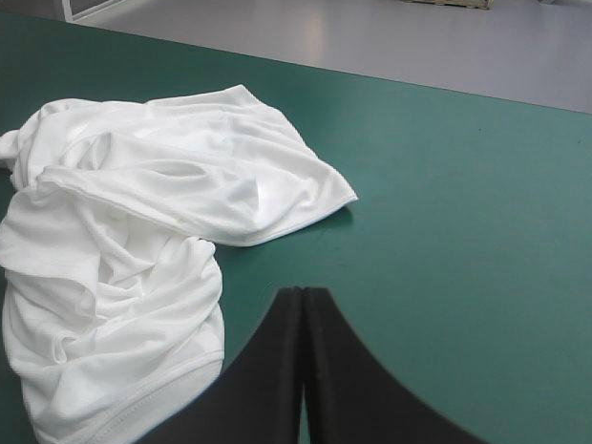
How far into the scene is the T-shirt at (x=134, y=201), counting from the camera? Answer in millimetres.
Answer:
358
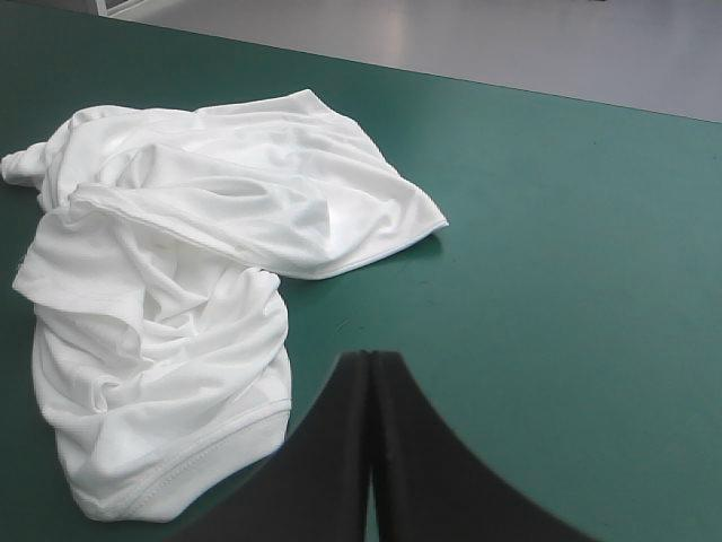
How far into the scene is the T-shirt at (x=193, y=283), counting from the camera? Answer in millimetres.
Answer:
367
